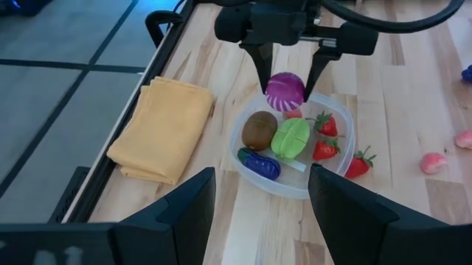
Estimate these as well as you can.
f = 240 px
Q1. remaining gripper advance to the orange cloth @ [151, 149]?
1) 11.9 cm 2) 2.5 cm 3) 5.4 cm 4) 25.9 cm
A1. 4

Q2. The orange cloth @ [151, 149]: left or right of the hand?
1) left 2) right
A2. 1

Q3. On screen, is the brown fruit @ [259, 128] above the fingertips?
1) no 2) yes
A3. 2

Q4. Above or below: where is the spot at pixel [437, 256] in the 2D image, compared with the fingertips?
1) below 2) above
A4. 1

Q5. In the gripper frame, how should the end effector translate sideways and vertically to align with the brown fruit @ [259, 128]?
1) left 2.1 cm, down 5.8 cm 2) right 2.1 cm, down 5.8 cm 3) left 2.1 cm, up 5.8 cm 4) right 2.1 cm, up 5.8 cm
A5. 2

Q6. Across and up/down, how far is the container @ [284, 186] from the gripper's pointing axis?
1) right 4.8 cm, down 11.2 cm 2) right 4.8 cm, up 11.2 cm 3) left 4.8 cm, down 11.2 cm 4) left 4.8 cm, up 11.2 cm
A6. 1

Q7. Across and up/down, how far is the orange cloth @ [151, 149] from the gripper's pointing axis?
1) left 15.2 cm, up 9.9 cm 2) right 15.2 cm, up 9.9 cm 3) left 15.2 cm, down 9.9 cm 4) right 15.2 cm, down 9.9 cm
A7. 3

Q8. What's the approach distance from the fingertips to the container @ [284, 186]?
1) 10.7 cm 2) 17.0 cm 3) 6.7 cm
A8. 2

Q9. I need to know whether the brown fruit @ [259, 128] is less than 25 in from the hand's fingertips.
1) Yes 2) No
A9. 1

